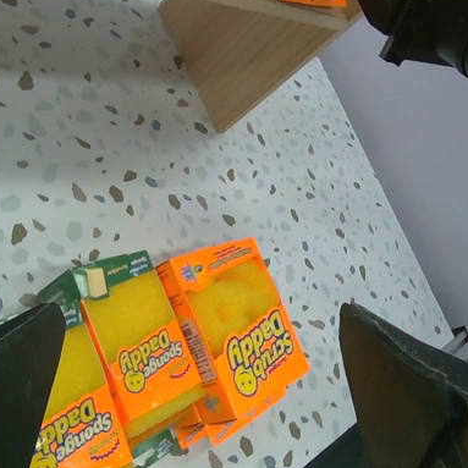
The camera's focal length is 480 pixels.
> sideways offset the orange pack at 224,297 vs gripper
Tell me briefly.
My estimate is 0.008 m right.
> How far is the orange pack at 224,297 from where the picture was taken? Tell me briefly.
Somewhere near 0.397 m.
